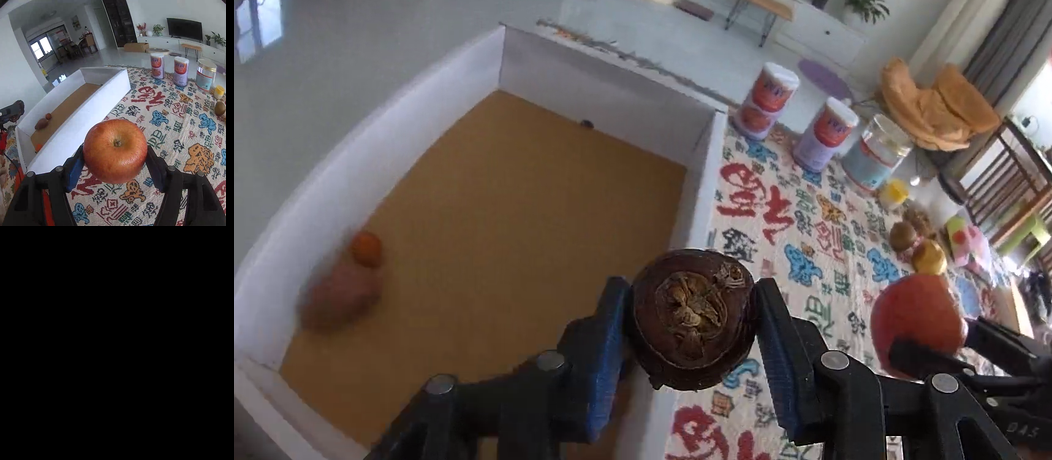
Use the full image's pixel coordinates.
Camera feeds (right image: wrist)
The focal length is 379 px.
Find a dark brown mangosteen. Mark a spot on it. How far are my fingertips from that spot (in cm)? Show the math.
Where the fingertips would meet: at (687, 289), depth ~ 13.1 cm
Dark brown mangosteen: at (693, 325), depth ~ 9.9 cm
Ahead = object depth - fingertip depth = 9.9 - 13.1 = -3.2 cm
Right of the fingertips ~ 0.1 cm
Down from the fingertips ~ 0.2 cm
Distance = sqrt(ahead**2 + right**2 + down**2) = sqrt((-3.2)**2 + 0.1**2 + 0.2**2) = 3.2 cm
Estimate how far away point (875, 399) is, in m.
0.061
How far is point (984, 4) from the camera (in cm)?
192.0
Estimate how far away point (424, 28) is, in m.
1.373
